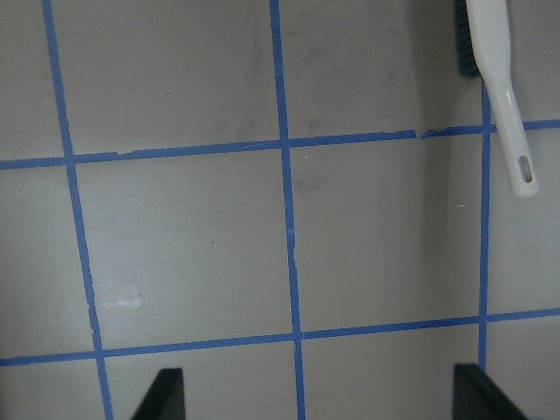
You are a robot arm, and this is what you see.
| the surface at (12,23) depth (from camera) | 47 centimeters |
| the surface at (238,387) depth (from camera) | 56 centimeters |
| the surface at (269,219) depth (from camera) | 53 centimeters |
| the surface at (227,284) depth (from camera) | 54 centimeters |
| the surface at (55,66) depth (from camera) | 48 centimeters |
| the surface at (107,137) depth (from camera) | 50 centimeters |
